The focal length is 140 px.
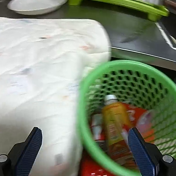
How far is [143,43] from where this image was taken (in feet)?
1.161

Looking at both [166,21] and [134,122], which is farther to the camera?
[166,21]

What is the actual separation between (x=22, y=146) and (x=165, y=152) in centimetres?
32.5

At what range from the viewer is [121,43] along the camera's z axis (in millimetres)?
334

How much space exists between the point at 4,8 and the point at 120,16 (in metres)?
0.418

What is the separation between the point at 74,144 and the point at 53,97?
0.245 feet

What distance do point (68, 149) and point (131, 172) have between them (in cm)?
11.0

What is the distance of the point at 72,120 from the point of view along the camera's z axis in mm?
199

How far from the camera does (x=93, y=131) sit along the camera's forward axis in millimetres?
351

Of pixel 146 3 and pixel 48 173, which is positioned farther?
pixel 146 3

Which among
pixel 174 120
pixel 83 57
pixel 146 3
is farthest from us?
pixel 146 3

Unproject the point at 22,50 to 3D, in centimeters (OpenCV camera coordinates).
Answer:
(-12.8, -7.4, 25.6)

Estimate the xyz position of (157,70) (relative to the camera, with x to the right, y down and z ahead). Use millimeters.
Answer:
(176, -45, 336)

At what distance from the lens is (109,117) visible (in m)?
0.332

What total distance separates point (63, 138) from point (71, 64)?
12.8cm

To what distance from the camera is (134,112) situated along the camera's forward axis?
0.365m

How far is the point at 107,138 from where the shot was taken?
311 millimetres

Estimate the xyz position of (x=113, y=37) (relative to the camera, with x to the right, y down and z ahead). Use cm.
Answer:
(6.5, -12.7, 34.5)

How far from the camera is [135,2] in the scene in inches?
15.49

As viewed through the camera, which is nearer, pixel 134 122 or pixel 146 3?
pixel 134 122

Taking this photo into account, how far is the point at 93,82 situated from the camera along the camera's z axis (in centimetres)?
31.0

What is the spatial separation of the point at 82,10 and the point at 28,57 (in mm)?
270

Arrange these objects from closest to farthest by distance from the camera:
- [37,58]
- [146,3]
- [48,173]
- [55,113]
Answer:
[48,173] → [55,113] → [37,58] → [146,3]
